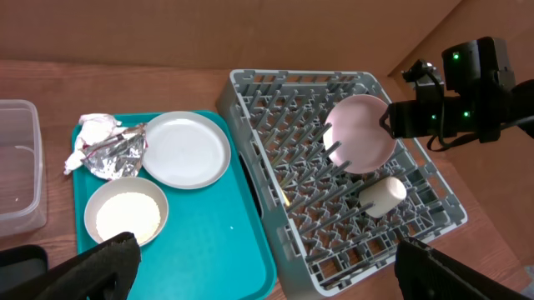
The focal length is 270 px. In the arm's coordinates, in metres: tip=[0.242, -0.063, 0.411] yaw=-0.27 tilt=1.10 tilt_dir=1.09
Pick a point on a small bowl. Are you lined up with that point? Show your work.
Small bowl: pixel (128, 184)
Spot straight below the gripper: below the image
Gap right in the image: about -0.096 m
Gap up in the image: about 0.186 m
Image right, in the arm's axes = (cos(yaw), sin(yaw)) = (cos(-0.27), sin(-0.27)) = (0.964, -0.267)
Image up, in the arm's axes = (-sin(yaw), cos(yaw)) = (0.267, 0.964)
Move = gap right * image right + gap up * image up = -0.096 * (0.964, -0.267) + 0.186 * (0.267, 0.964) = (-0.043, 0.205) m
Goal = tip + move = (0.242, -0.063) + (-0.043, 0.205) = (0.199, 0.142) m
Distance to move = sqrt((-0.043)^2 + 0.205^2) = 0.209 m
Lined up (within 0.02 m)? 0.209 >= 0.02, so no
